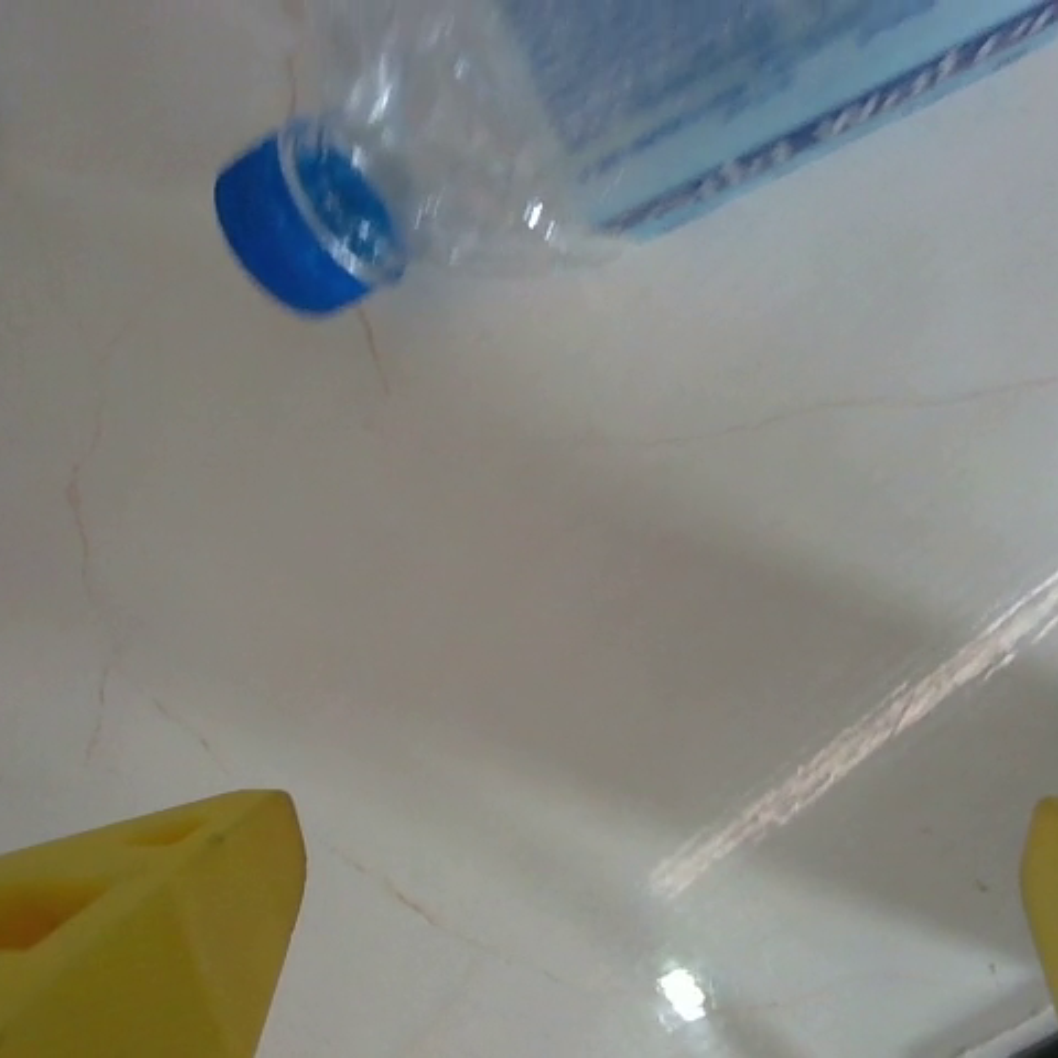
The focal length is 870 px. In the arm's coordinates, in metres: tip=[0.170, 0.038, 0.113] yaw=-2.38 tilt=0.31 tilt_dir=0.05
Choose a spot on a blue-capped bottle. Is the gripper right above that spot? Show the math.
Blue-capped bottle: at (616, 113)
Spot straight below the gripper: (771, 564)
Gap right in the image ~ -0.018 m
Gap up in the image ~ 0.081 m
Image right, in the arm's axes = (cos(yaw), sin(yaw)) = (cos(-2.38), sin(-2.38)) = (-0.724, -0.690)
Image up, in the arm's axes = (-sin(yaw), cos(yaw)) = (0.690, -0.724)
Move = gap right * image right + gap up * image up = -0.018 * (-0.724, -0.690) + 0.081 * (0.690, -0.724) = (0.069, -0.046) m
Target = tip + move = (0.170, 0.038) + (0.069, -0.046) = (0.239, -0.008) m
Length of the move = sqrt(0.069**2 + (-0.046)**2) = 0.083 m
Lined up (within 0.02 m)? 0.083 >= 0.02, so no
